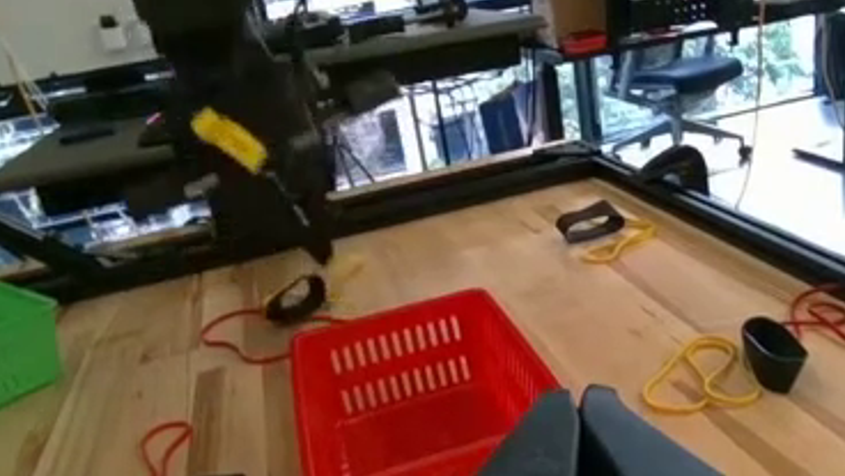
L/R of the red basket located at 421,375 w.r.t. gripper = Left
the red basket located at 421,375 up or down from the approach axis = Down
